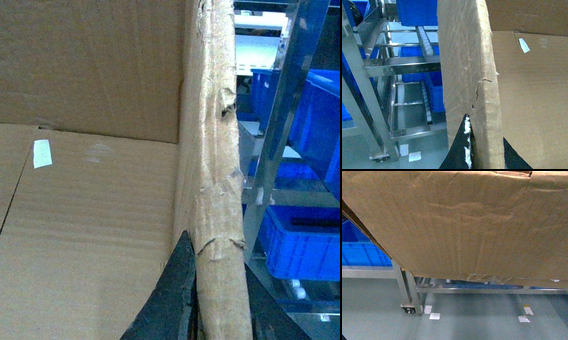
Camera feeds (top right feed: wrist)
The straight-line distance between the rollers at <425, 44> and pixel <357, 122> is 39 cm.
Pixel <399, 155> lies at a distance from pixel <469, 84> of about 98 cm.
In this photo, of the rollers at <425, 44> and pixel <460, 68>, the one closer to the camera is pixel <460, 68>.
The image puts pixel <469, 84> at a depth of 9 cm.
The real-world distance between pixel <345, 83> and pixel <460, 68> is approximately 42 cm.
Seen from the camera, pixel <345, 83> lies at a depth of 41 cm.
